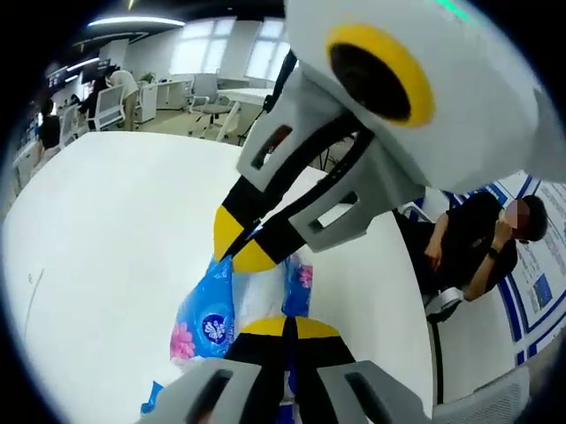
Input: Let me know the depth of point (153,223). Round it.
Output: 0.19 m.
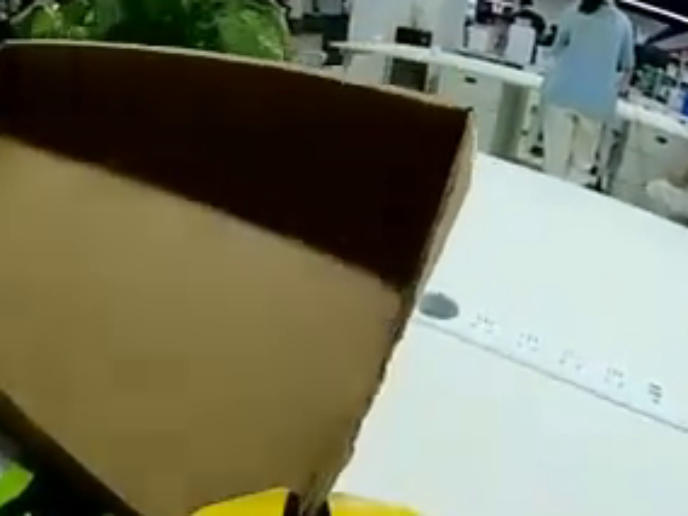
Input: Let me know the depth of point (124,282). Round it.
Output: 0.19 m.
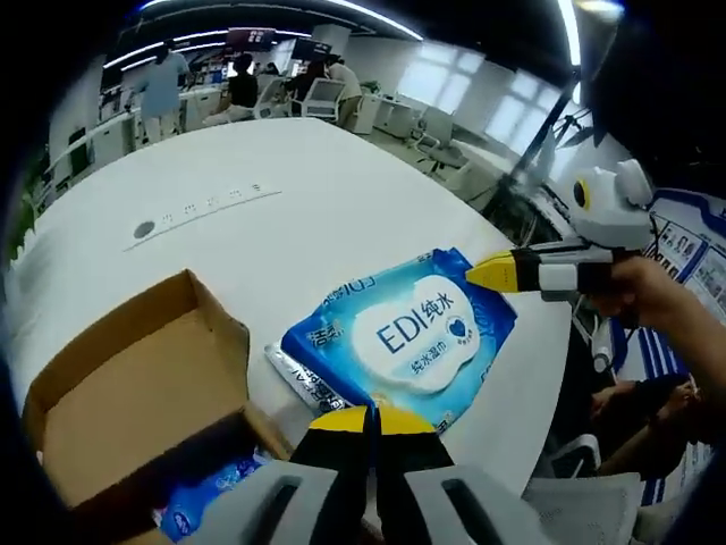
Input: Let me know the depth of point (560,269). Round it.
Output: 0.13 m.
